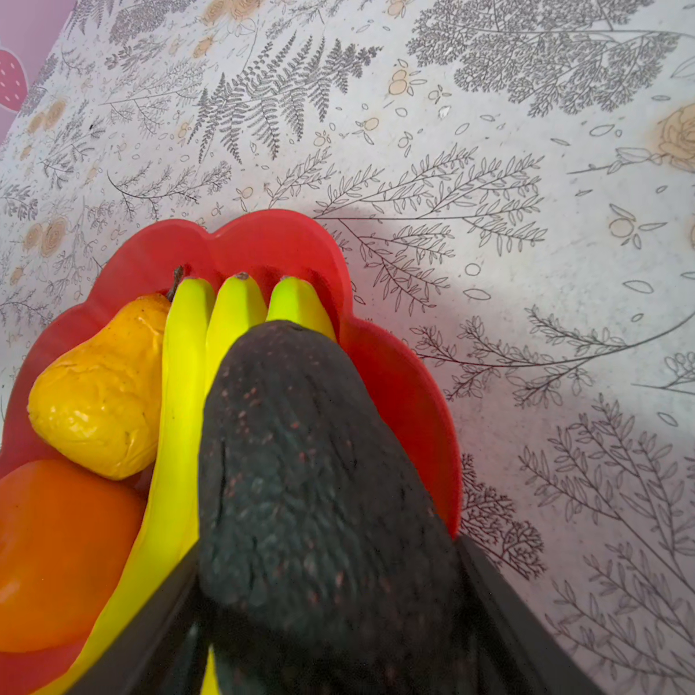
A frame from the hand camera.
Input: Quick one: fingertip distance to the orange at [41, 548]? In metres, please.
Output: roughly 0.135 metres
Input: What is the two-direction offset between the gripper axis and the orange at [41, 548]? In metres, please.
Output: left 0.118 metres and down 0.051 metres
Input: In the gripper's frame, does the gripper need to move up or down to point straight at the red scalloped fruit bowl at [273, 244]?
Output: up
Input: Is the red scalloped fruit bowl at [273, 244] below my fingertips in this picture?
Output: no
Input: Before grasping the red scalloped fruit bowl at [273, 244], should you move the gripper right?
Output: no
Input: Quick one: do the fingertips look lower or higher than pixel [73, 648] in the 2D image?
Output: higher
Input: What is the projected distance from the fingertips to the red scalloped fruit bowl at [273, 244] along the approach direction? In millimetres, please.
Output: roughly 106 millimetres
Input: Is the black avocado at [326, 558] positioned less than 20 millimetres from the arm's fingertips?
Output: no
